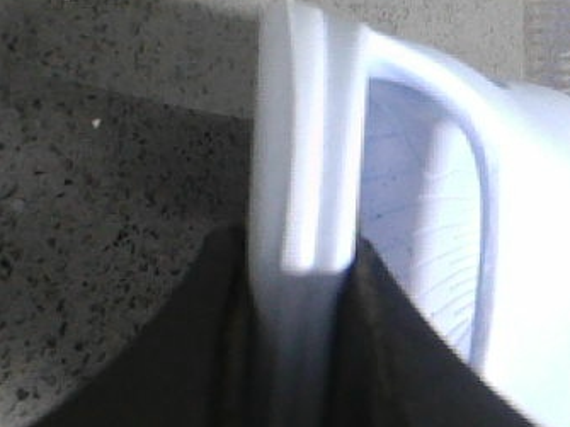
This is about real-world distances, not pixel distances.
Query: What is the distance between the spot at <216, 324> and the spot at <257, 237>, measured point to point?
Result: 2.1 cm
Query: Based on this photo, what's the distance between the spot at <364, 21> and the spot at <46, 194>?
Result: 16.5 cm
Query: How far is the spot at <518, 387> from the spot at <371, 409>?
Result: 12.0 cm
Query: Looking from the camera, how much further away is the spot at <211, 80> than the spot at <46, 194>?
Result: 4.7 cm
